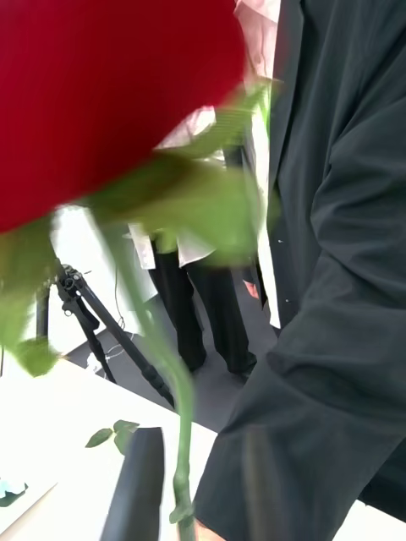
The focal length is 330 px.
### What is the range offset of the spot at pixel (239,370) behind the spot at pixel (59,527) in cm? A rough figure will do. Write numbers in words.
one hundred twenty-five centimetres

### Find the distance between the spot at pixel (87,396) and the tripod @ (94,325). Give it in cm. A rough figure will do. Write numbers in words.
thirty-five centimetres

### How far from the spot at pixel (61,292) is the spot at pixel (239,370) in cm? A rough figure will do. Write numbers in words.
one hundred six centimetres

### Let me know how far beyond the tripod @ (94,325) the spot at pixel (232,330) sits along the viewing direction. Give it in cm. A rough figure will do. Write numbers in words.
fifty-six centimetres

### Does the camera see the spot at pixel (68,401) from a shorter distance than the spot at pixel (222,341)? True or false?
true

